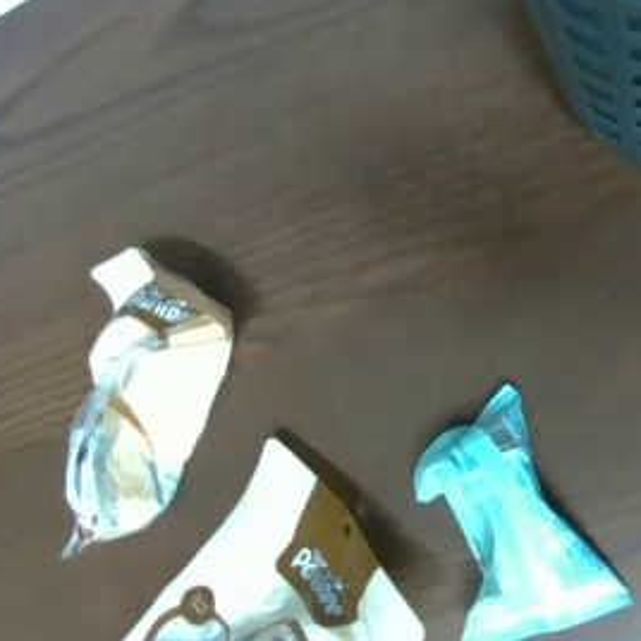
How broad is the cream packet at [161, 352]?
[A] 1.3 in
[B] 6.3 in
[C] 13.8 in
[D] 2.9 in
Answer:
D
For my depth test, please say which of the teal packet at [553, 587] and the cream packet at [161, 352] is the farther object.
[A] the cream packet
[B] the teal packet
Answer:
A
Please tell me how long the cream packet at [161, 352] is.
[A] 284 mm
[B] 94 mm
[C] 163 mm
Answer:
C
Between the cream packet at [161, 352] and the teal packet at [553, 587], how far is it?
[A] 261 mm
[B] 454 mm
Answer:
A
